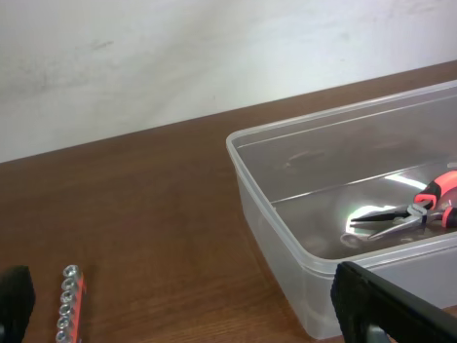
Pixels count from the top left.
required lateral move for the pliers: right
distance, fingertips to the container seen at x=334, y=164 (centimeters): 31.7
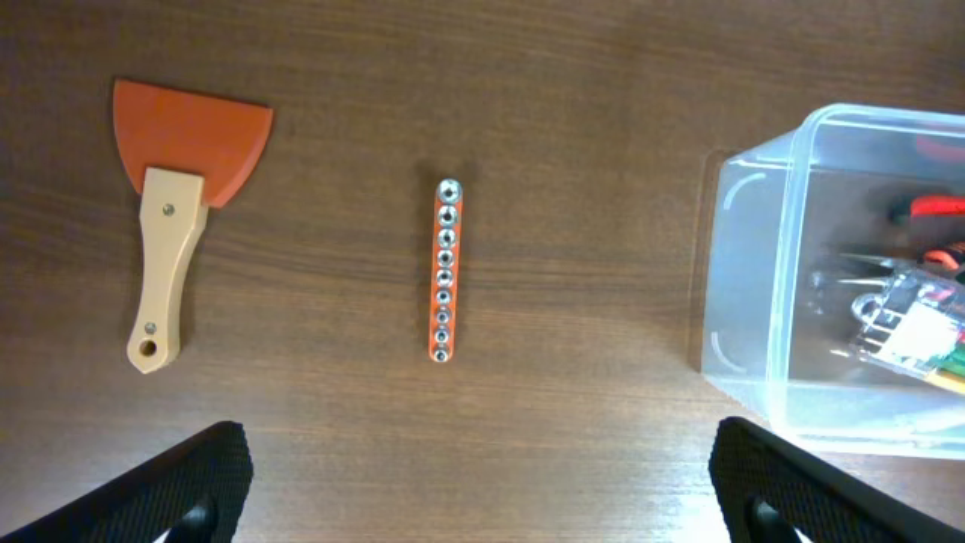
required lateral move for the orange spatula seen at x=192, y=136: left
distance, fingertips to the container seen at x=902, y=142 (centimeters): 34.4
